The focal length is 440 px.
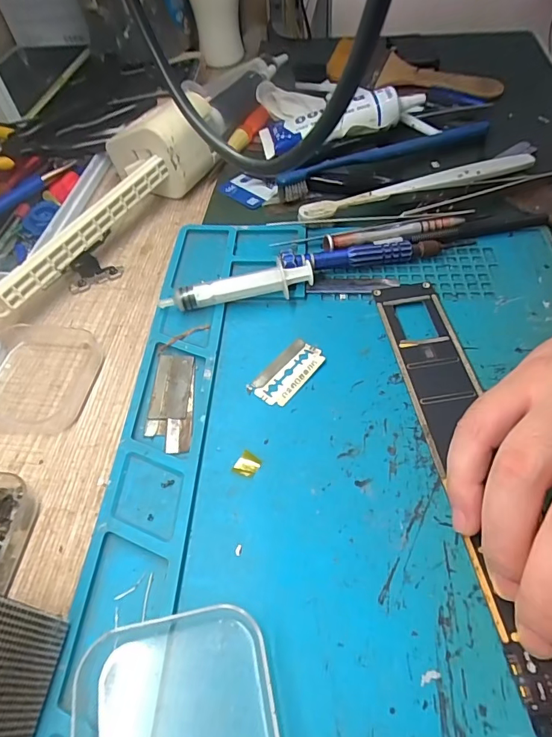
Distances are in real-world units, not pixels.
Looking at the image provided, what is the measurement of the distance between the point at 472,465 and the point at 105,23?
52.0 cm

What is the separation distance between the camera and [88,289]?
289 millimetres

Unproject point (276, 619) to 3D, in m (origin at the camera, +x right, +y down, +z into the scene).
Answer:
(0.000, 0.096, 0.168)

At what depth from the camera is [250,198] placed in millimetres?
332

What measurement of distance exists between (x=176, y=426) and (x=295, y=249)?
0.473 feet

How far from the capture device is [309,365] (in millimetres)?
235

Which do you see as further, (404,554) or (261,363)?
(261,363)

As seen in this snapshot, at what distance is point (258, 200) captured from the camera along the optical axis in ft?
1.078

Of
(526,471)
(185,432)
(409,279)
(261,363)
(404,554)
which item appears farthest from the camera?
(409,279)

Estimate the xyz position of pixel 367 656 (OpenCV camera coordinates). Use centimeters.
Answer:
(3.3, 10.5, 15.9)

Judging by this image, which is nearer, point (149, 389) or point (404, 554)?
point (404, 554)

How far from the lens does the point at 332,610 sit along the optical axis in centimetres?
16.9

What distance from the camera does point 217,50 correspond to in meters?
0.502

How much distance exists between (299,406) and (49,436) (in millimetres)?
129

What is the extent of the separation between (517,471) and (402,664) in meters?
0.081

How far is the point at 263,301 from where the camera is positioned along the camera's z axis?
26.4cm

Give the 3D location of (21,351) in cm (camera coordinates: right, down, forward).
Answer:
(-15.0, -1.0, 25.9)

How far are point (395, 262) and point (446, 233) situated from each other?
0.042 metres

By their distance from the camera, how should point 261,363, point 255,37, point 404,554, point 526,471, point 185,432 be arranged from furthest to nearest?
point 255,37
point 261,363
point 185,432
point 404,554
point 526,471

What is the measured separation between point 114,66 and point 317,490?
48.6 centimetres

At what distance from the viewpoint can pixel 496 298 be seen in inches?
10.11

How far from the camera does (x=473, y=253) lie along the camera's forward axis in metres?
0.280

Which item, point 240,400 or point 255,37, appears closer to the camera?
point 240,400
